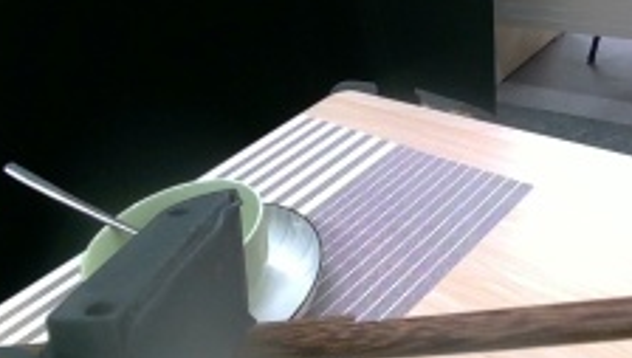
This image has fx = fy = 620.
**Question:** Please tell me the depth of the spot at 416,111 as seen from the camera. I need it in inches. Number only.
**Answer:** 25

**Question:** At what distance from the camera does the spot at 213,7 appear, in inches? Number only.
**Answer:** 59

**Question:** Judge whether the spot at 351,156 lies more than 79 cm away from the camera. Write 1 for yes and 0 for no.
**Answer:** 0

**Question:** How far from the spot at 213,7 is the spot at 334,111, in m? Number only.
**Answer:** 0.92

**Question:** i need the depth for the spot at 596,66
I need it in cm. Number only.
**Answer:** 194

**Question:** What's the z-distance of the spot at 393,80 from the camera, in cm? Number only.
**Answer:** 180

